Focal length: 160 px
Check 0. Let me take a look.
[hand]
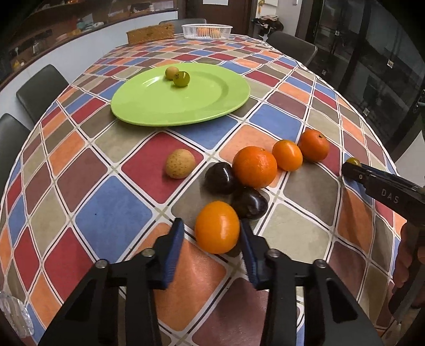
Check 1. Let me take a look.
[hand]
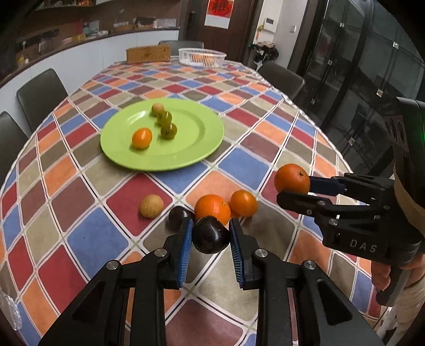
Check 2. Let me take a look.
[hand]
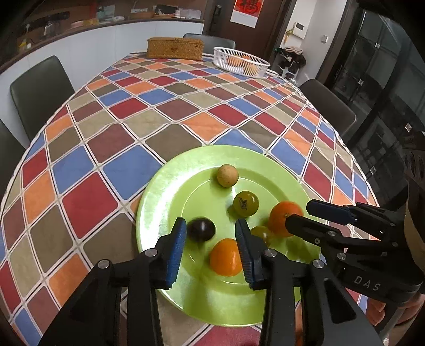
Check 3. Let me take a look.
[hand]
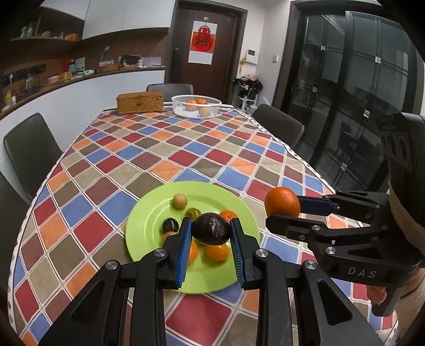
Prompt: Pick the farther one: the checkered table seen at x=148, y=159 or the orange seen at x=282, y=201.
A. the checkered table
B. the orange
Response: A. the checkered table

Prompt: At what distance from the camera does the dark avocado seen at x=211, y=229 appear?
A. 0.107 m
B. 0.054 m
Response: A. 0.107 m

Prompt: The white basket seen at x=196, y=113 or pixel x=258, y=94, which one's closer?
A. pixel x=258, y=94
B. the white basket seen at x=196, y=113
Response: B. the white basket seen at x=196, y=113

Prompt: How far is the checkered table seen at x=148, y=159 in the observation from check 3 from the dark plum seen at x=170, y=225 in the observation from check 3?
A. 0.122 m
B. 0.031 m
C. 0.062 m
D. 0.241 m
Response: D. 0.241 m

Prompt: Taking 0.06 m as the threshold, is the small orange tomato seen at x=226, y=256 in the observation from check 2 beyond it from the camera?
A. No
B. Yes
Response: B. Yes

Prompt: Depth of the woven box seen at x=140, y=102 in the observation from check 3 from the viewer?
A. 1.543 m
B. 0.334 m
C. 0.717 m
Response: C. 0.717 m

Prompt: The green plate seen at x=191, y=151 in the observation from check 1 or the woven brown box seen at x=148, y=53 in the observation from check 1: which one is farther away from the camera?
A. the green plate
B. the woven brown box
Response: B. the woven brown box

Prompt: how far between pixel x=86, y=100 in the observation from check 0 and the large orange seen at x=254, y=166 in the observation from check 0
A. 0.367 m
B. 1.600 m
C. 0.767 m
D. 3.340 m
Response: A. 0.367 m

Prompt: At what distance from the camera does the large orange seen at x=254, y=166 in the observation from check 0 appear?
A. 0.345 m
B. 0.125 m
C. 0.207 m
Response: B. 0.125 m

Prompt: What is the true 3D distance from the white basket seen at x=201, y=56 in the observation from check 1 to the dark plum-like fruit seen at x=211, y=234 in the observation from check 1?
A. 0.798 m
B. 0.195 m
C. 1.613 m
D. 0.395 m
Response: A. 0.798 m

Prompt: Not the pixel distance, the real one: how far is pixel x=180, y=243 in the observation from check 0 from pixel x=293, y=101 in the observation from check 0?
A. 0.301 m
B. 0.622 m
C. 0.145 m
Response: A. 0.301 m

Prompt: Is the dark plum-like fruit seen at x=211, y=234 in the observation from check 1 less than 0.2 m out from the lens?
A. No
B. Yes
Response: B. Yes

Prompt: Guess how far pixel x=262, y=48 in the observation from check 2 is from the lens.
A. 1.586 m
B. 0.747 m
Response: A. 1.586 m

